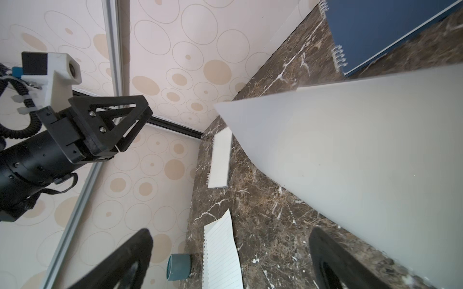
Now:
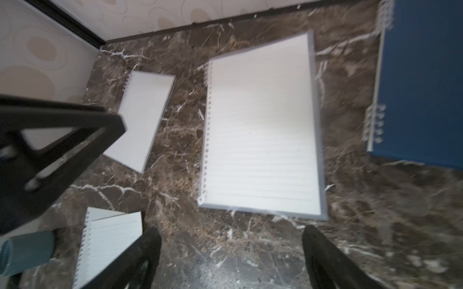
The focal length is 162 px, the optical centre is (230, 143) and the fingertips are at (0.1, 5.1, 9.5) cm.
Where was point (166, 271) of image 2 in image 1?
[249, 242]
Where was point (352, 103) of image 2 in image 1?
[326, 59]
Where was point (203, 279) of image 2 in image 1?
[272, 233]
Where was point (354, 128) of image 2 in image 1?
[332, 71]
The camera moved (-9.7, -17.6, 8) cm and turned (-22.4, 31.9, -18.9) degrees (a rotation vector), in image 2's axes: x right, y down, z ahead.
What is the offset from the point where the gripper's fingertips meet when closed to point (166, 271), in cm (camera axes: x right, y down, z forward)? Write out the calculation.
Match in image 1: (249, 242)
Lens distortion: small
Corrected for the turn = (249, 242) rotated by (22.4, -31.9, 18.9) degrees = (134, 162)
Parallax in y = 162 − 271 = -109 px
Pixels from centre = 162 − 143 = 19 px
Depth = (focal length × move down − pixels from centre × move ahead) ÷ parallax = (162 × (-17.6) − 19 × 8) ÷ (-109) = (-2851.2 − 152) ÷ (-109) = -3003.2 ÷ (-109) = 27.6 cm
Right of the camera ≈ -10.8 cm
Down from the camera ≈ 20.4 cm
From the fingertips = (right, down, depth) − fingertips = (-10.8, 20.4, 27.6) − (0.1, 5.1, 9.5) = (-10.9, 15.3, 18.1) cm
Between the fingers? no
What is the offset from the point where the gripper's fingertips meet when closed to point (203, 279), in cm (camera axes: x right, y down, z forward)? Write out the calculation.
Match in image 1: (272, 233)
Lens distortion: small
Corrected for the turn = (272, 233) rotated by (22.4, -31.9, 18.9) degrees = (161, 157)
Parallax in y = 157 − 279 = -122 px
Pixels from centre = 157 − 143 = 14 px
Depth = (focal length × move down − pixels from centre × move ahead) ÷ parallax = (162 × (-17.6) − 14 × 8) ÷ (-122) = (-2851.2 − 112) ÷ (-122) = -2963.2 ÷ (-122) = 24.3 cm
Right of the camera ≈ -4.0 cm
Down from the camera ≈ 19.0 cm
From the fingertips = (right, down, depth) − fingertips = (-4.0, 19.0, 24.3) − (0.1, 5.1, 9.5) = (-4.1, 13.9, 14.8) cm
Between the fingers? no
